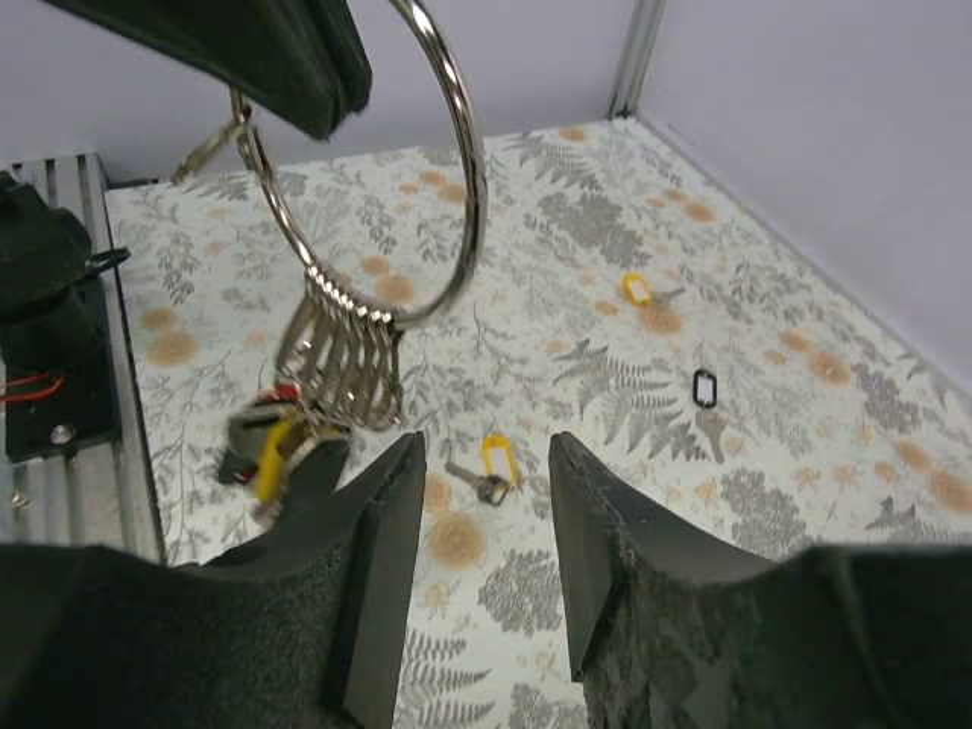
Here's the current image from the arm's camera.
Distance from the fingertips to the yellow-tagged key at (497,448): 32.5 cm.
